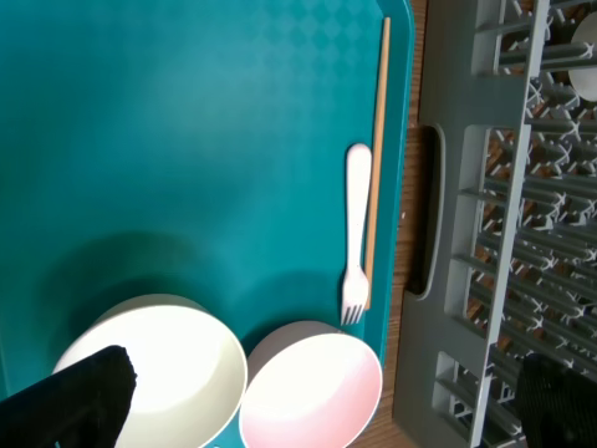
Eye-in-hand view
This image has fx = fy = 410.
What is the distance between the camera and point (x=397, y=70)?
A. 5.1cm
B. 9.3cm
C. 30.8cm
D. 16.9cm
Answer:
C
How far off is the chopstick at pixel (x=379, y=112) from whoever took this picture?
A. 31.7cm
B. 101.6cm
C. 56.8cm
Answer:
A
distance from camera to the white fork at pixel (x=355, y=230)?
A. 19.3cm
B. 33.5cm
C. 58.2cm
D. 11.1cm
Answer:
B
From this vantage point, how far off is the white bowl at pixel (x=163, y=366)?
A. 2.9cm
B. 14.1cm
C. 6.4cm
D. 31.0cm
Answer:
D
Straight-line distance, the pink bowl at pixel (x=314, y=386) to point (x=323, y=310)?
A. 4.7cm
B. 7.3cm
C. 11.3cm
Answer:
B
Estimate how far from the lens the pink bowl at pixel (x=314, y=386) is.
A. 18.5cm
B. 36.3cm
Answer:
B
